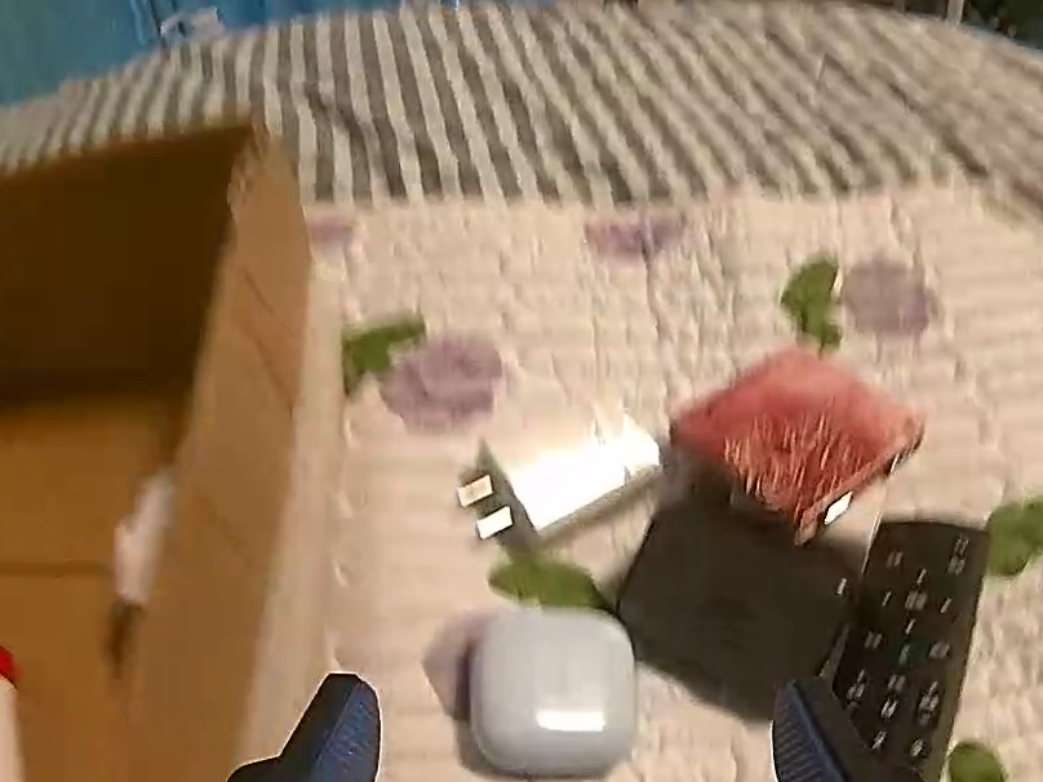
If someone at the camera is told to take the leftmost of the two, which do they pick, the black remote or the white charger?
the white charger

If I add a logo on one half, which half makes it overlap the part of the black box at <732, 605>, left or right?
right

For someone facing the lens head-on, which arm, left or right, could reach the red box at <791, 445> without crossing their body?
left

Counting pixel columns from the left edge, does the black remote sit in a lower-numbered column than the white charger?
no

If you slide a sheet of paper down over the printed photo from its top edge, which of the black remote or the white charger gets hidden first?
the white charger

